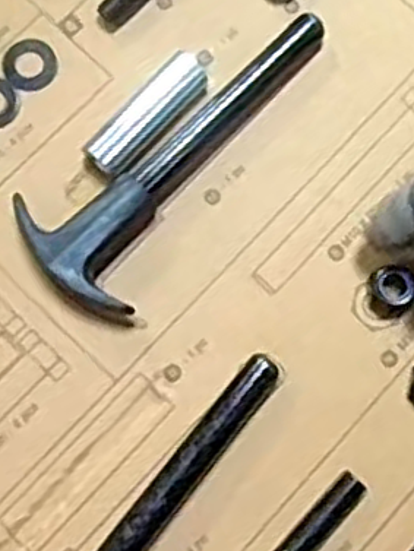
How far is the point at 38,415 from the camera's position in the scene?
0.318m

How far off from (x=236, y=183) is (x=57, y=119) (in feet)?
0.228

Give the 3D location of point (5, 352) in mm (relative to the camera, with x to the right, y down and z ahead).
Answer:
(-68, 26, 321)

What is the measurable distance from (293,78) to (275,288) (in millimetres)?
78

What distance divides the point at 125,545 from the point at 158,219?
0.355ft

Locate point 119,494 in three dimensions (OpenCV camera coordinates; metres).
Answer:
(-0.029, 0.071, 0.312)

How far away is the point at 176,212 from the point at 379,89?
0.285 ft

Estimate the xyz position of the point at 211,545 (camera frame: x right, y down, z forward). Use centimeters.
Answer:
(0.2, 8.7, 30.9)

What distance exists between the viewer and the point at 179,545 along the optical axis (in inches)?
12.13

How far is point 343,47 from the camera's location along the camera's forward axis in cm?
33.7

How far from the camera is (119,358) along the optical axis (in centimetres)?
32.0

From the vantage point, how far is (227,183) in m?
0.330

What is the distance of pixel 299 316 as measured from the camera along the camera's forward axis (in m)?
0.321

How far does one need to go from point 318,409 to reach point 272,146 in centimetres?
9.4

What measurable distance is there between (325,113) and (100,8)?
0.305 ft

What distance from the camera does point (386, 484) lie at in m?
0.312

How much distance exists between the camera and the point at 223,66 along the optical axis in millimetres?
337

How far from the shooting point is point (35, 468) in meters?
0.315
